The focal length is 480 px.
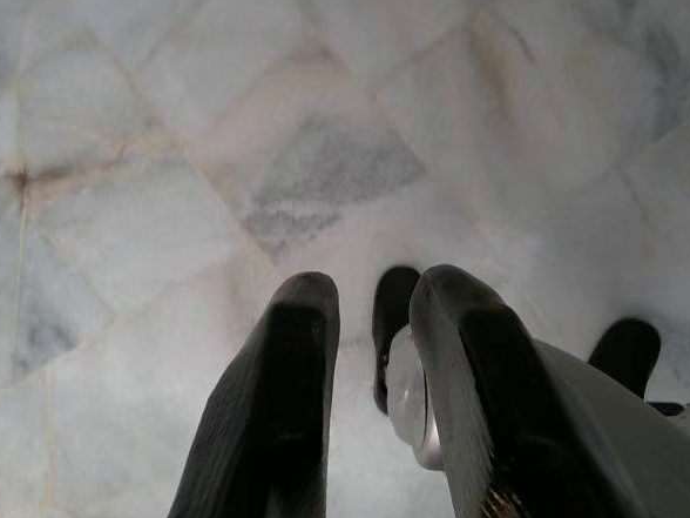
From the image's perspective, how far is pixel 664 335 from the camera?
0.618 metres

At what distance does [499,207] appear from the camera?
633 millimetres

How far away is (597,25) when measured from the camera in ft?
2.057

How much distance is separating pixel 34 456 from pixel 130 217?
1.276 ft

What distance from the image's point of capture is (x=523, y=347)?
0.069 meters

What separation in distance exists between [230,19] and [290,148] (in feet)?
0.682

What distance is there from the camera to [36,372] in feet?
2.333

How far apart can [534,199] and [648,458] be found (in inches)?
22.34

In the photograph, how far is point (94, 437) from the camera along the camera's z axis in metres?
0.705

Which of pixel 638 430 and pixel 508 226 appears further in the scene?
pixel 508 226

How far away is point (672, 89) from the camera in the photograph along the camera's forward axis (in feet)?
2.022

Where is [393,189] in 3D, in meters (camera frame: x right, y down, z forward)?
(0.066, -0.093, 0.646)

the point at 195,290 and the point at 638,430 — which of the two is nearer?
the point at 638,430

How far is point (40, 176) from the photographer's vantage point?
702mm

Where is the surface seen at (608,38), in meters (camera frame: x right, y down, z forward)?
(0.347, -0.291, 0.625)

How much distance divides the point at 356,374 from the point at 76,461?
0.443 m

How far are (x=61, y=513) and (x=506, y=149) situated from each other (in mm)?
831

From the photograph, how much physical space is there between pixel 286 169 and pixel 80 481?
554mm

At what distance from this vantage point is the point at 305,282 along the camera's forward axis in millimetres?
97

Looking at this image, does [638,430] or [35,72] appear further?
[35,72]

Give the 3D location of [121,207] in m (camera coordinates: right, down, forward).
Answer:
(-0.325, -0.075, 0.693)
